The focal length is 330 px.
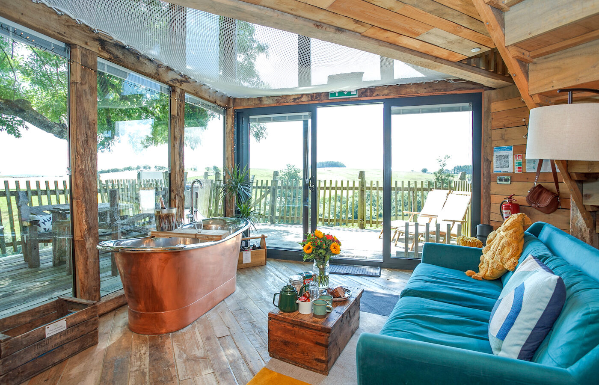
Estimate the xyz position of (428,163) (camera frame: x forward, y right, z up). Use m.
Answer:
(4.36, 1.72, 0.39)

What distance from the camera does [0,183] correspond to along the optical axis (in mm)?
2219

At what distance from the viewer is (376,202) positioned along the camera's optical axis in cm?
607

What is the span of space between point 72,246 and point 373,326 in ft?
8.38

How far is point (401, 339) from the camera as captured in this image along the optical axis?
1295 mm

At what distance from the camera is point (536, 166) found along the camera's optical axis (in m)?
3.48

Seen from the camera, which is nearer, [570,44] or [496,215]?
[570,44]

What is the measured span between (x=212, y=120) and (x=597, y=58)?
4079mm

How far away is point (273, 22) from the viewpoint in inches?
87.6

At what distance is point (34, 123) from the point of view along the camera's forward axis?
2414 mm

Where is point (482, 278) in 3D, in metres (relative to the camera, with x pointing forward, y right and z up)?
(2.54, 1.43, -0.67)

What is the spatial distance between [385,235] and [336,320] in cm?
261

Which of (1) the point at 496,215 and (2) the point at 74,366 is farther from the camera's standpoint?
(1) the point at 496,215

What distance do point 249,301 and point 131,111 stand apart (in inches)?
88.0

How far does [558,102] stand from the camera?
2170mm

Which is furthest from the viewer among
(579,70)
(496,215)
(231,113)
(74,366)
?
(231,113)

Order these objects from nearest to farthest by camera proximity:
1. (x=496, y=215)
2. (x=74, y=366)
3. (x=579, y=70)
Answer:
(x=579, y=70)
(x=74, y=366)
(x=496, y=215)

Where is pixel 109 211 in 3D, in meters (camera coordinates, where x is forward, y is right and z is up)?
(3.02, -1.76, -0.18)

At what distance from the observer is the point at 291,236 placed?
16.2 feet

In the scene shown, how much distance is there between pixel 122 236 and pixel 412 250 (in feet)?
11.6

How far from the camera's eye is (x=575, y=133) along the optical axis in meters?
1.55

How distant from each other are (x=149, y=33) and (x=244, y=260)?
9.41ft

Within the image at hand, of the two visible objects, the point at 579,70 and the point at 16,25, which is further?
the point at 16,25
